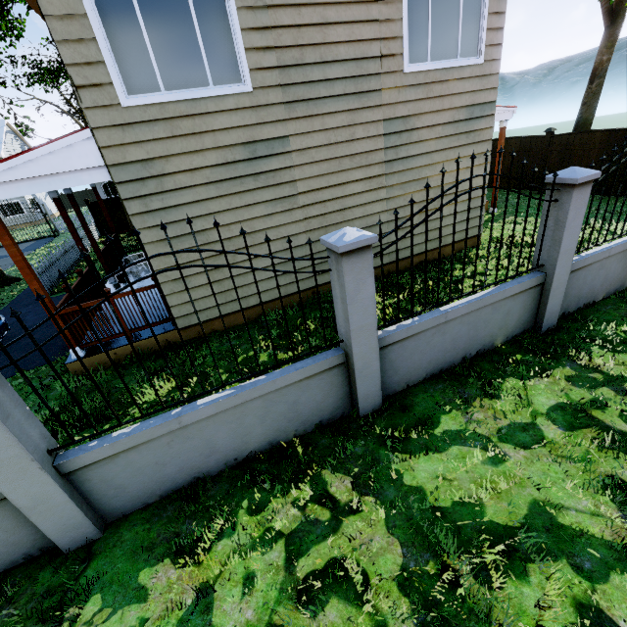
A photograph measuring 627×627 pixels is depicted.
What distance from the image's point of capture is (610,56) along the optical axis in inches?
404

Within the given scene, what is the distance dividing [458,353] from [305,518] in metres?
3.02

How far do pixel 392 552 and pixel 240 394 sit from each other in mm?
1999

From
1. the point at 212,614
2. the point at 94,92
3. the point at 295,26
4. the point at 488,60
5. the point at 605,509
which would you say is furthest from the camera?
the point at 488,60

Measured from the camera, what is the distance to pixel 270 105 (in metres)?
5.38

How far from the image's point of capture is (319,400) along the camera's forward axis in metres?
3.85

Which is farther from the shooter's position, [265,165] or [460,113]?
[460,113]

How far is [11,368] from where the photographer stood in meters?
6.78

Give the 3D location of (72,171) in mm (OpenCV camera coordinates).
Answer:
(-3638, -2141, 4742)

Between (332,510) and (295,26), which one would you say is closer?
(332,510)

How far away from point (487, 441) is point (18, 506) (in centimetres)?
462

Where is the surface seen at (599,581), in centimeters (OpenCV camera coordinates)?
(216, 202, 237)

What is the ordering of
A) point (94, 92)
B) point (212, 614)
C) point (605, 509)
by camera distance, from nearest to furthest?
point (212, 614) → point (605, 509) → point (94, 92)

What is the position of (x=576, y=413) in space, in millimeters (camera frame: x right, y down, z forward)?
(3055, 1166, 3641)

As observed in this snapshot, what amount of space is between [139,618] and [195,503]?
0.94 metres

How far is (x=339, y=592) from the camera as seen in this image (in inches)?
100

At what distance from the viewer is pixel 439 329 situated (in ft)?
13.8

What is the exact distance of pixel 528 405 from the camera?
3.85 m

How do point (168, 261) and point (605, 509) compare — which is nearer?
point (605, 509)

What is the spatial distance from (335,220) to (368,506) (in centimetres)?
528

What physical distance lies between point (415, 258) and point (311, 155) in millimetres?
3678

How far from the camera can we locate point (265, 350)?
18.9 feet

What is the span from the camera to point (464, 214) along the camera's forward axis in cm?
798
